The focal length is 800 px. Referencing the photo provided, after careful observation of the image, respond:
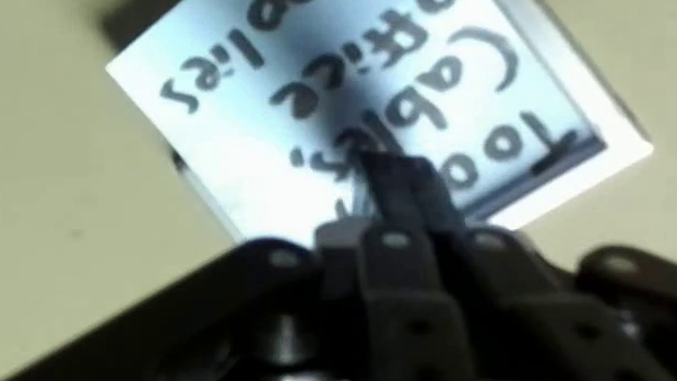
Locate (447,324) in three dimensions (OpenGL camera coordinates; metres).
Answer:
(0.013, -0.016, -0.101)

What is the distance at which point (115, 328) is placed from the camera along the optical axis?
10.1cm

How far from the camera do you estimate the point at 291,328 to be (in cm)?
12.0

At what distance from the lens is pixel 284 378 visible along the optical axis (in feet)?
0.41

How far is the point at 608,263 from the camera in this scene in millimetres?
127

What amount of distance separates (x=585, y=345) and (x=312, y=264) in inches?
1.55

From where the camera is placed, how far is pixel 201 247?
11.36 inches

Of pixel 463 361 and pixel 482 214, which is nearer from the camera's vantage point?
pixel 463 361

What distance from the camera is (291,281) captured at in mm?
115

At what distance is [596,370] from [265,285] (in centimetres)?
4.3

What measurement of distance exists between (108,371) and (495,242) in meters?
0.07

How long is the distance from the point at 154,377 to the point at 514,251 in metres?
0.06

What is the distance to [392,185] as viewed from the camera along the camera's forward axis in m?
0.15

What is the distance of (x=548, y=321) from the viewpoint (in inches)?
4.09

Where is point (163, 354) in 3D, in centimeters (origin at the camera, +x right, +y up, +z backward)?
(-2.1, -2.0, -9.7)

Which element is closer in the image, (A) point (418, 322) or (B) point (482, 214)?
(A) point (418, 322)

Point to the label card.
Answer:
(295,25)
